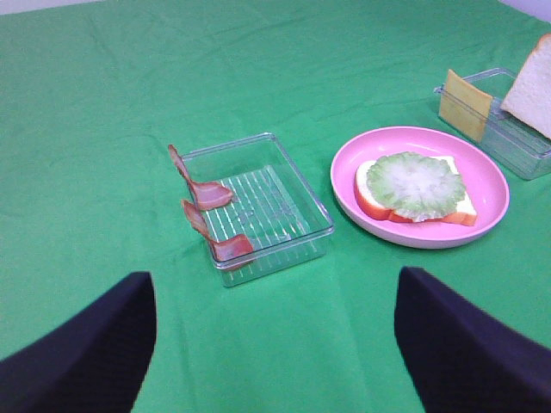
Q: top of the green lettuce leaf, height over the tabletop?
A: 3.0 cm.
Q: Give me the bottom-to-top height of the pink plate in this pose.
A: 2.9 cm.
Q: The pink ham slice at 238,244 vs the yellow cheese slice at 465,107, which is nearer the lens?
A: The pink ham slice.
